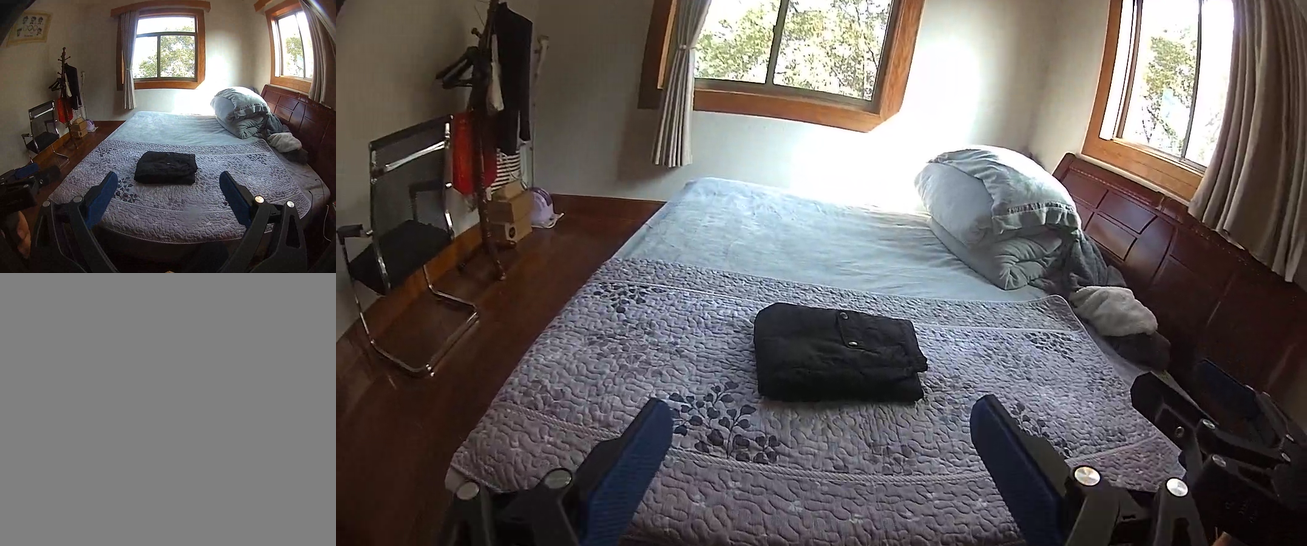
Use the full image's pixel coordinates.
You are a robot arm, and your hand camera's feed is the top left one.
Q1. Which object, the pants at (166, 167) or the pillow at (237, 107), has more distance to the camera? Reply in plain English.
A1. The pillow, I'd say.

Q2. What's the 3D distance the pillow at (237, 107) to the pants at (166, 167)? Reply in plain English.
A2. ~0.923 m

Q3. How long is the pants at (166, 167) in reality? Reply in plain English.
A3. I'd say 0.339 m.

